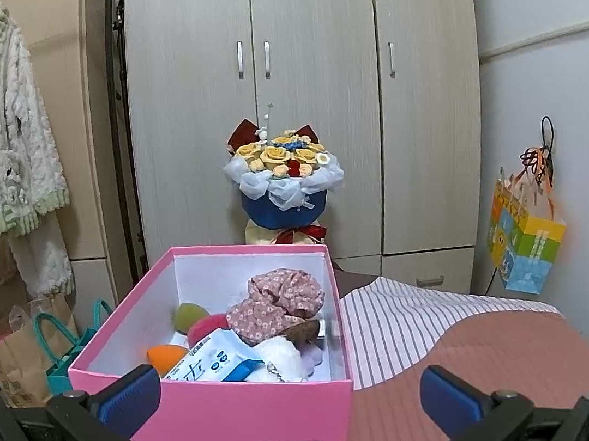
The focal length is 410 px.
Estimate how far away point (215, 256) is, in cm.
51.9
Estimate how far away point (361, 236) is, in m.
1.205
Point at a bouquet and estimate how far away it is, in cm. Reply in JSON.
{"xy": [284, 183], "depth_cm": 84.1}
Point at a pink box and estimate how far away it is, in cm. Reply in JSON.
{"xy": [222, 423], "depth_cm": 26.3}
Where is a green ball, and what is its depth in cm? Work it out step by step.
Location: (187, 315)
Opposite edges: (174, 328), (199, 305)
Size in the image = √((199 - 174)² + (328 - 305)²) = 34 px
Actual size ≈ 4.4 cm
Distance from the camera = focal length · actual size / size in the image = 410 · 4.4 / 34 = 53.1 cm
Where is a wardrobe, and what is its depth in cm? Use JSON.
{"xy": [304, 91], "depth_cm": 103.5}
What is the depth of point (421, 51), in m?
1.020
